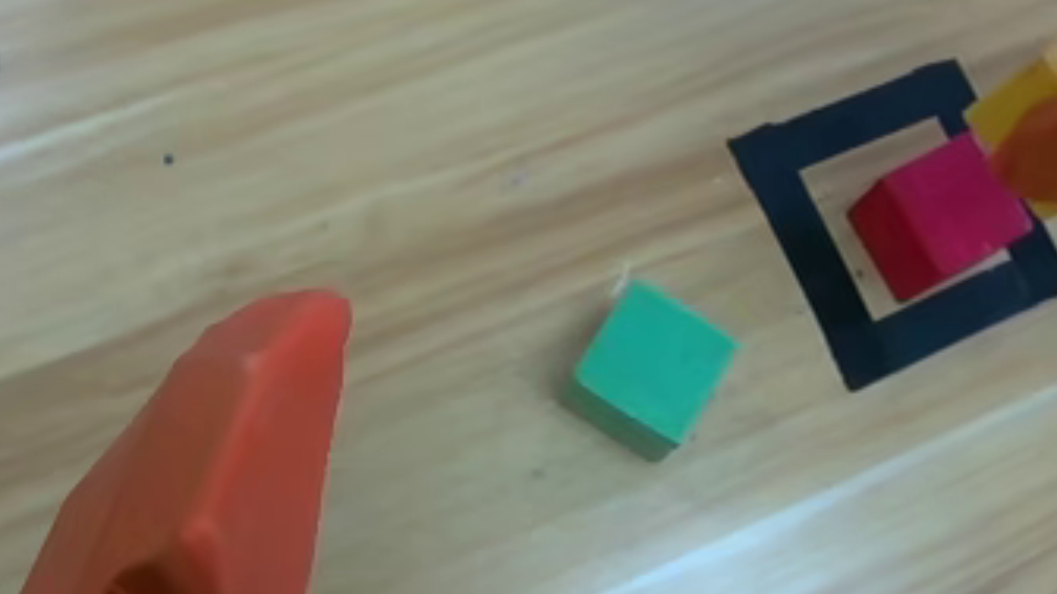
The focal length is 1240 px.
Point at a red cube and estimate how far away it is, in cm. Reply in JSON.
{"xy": [935, 215], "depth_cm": 41.7}
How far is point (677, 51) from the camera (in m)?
0.471
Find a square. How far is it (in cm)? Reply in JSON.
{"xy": [872, 344], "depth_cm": 44.7}
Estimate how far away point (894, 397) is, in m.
0.442
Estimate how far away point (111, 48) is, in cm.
43.7
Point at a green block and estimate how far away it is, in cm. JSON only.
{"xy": [655, 359], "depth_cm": 39.1}
